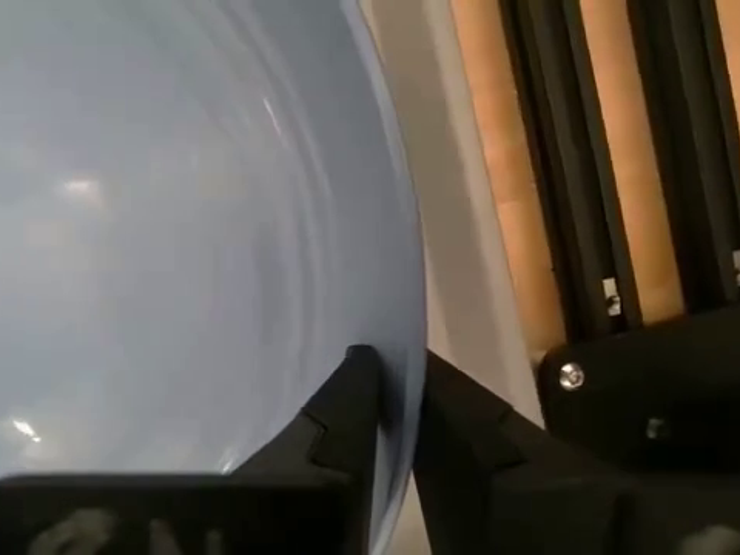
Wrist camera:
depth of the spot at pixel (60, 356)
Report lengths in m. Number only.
0.149
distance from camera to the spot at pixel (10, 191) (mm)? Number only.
145
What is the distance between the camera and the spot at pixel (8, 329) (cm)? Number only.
14.7
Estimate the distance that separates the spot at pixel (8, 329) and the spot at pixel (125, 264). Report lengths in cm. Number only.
4.2
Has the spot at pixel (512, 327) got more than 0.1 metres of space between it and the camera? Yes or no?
yes
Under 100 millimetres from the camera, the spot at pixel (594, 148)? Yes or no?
no
